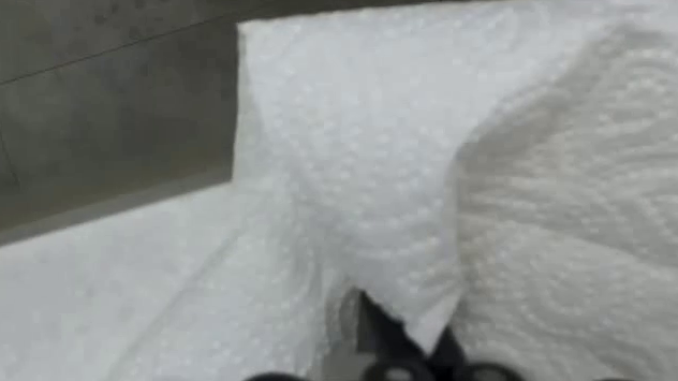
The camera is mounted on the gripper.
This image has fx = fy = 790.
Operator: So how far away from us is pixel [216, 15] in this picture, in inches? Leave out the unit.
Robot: 40.1
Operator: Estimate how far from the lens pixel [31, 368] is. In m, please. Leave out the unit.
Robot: 0.174
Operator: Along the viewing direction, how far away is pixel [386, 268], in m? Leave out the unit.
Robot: 0.145
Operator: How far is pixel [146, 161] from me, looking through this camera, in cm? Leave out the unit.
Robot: 103.7
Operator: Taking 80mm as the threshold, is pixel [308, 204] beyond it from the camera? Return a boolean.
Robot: True
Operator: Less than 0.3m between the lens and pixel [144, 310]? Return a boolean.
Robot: True
